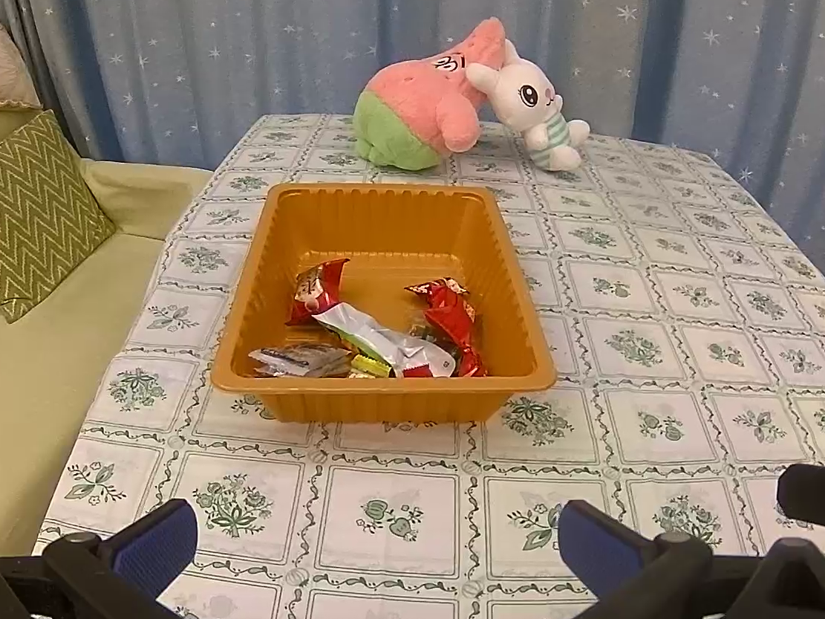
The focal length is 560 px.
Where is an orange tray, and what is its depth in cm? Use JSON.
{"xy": [403, 236], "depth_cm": 53.3}
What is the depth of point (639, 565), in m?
0.095
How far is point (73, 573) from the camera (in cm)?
7.8
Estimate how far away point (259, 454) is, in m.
0.367
